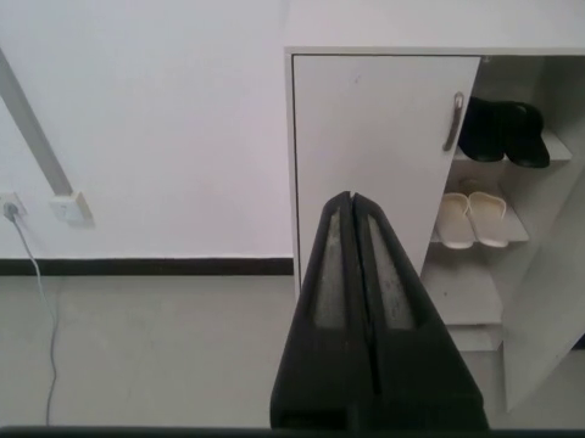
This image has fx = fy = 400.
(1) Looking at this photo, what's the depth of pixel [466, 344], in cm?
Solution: About 111.0 cm.
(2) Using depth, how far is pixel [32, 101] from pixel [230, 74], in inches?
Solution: About 18.4 in.
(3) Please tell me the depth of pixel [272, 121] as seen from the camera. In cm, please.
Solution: About 95.7 cm.
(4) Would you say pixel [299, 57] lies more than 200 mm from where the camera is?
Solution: Yes.
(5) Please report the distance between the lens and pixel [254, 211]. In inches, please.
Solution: About 45.2 in.
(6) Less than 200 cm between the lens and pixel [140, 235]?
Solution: Yes.
